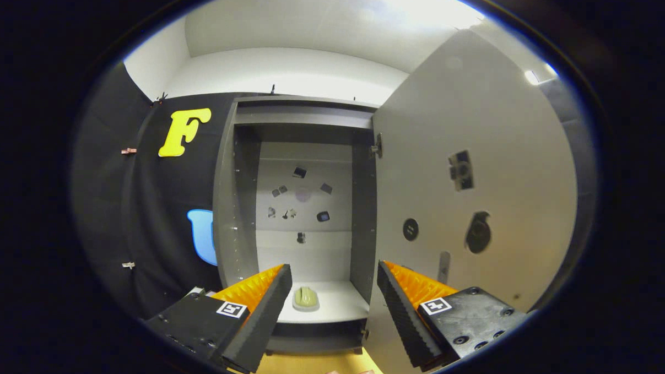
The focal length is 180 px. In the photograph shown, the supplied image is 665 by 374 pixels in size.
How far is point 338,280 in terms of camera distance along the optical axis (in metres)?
0.58

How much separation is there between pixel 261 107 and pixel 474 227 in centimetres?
51.2

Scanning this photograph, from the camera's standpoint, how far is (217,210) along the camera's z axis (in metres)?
0.30

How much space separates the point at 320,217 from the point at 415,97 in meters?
0.51

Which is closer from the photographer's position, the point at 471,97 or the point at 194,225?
the point at 471,97

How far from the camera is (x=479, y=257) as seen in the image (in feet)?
0.44

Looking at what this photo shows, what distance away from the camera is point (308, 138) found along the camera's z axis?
0.60 meters

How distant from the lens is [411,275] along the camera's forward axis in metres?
0.10

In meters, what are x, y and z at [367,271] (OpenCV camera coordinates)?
(0.100, 0.276, 0.453)

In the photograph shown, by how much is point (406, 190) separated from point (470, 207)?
5.50 inches

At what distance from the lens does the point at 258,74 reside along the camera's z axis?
845 millimetres

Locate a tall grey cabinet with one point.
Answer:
(303,205)

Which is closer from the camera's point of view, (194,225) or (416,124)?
(416,124)

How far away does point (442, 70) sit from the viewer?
17.5cm

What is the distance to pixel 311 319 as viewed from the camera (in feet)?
1.08

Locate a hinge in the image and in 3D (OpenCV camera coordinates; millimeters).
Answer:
(376, 146), at (105, -112, 412)

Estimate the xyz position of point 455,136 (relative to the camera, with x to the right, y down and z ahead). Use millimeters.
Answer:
(157, -75, 185)

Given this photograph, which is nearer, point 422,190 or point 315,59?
point 422,190

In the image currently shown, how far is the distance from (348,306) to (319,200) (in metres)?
0.41
